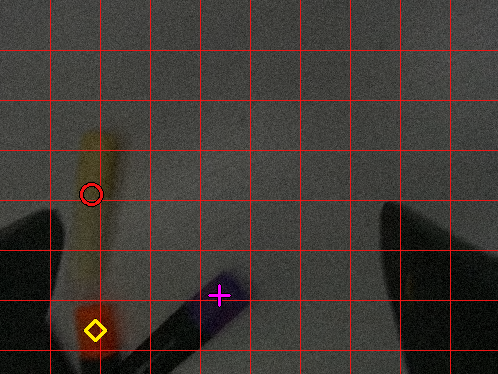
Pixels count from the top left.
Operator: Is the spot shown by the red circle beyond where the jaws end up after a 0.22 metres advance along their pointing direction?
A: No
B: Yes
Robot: A
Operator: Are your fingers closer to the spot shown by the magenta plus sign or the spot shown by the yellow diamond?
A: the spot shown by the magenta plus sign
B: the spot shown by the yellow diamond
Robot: A
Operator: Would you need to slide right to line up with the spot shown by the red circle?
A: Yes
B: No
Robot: B
